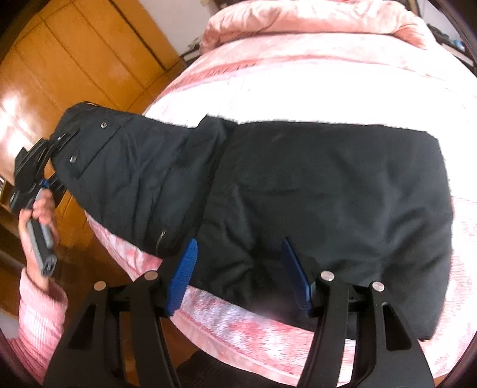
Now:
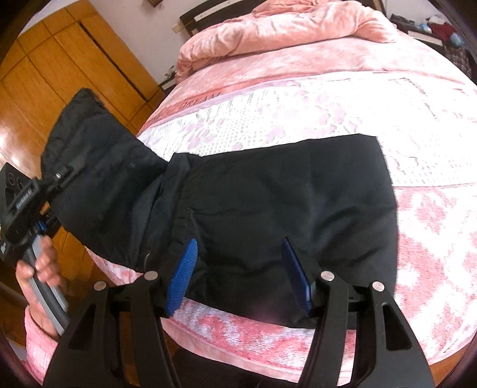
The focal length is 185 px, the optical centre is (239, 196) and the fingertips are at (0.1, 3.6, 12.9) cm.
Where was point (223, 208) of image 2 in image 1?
[279, 188]
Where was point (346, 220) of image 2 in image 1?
[417, 220]
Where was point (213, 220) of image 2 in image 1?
[265, 201]
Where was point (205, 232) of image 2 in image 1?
[253, 216]
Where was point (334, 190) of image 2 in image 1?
[408, 185]
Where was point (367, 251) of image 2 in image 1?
[433, 257]
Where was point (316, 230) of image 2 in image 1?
[390, 227]
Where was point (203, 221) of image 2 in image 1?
[251, 200]
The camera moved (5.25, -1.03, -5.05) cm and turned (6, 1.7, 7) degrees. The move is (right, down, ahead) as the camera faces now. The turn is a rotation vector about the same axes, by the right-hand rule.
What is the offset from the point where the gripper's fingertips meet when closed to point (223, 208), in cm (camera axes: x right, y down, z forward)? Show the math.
Same point in image 1: (279, 188)
Lens distortion: small
Corrected for the turn = (279, 188) rotated by (-6, -1.7, -7) degrees = (273, 203)
Disparity in x = 273 − 223 = 50 px
Pixels from centre = 273 − 239 = 34 px
Depth = (focal length × move right − pixels from centre × move ahead) / disparity = (185 × 5.25 − 34 × (-5.05)) / 50 = (971.25 − (-171.7)) / 50 = 1142.95 / 50 = 22.9 cm
Right of the camera = (x − centre x) × depth / focal length = (223 − 239) × 22.9 / 185 = -2.0 cm
Down from the camera = (y − centre y) × depth / focal length = (208 − 196) × 22.9 / 185 = 1.5 cm
From the fingertips = (right, down, depth) − fingertips = (-2.0, 1.5, 22.9) − (0.1, 3.6, 12.9) = (-2.1, -2.1, 10.0) cm
Between the fingers? no
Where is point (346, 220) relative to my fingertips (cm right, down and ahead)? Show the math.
Same point in image 1: (417, 220)
Lens distortion: too large to triangulate
Depth by eye ≈ 15.7 cm
Right of the camera ≈ 10.5 cm
Down from the camera ≈ 2.3 cm
From the fingertips = (right, down, depth) − fingertips = (10.5, 2.3, 15.7) − (0.1, 3.6, 12.9) = (10.4, -1.3, 2.8) cm
Between the fingers? no
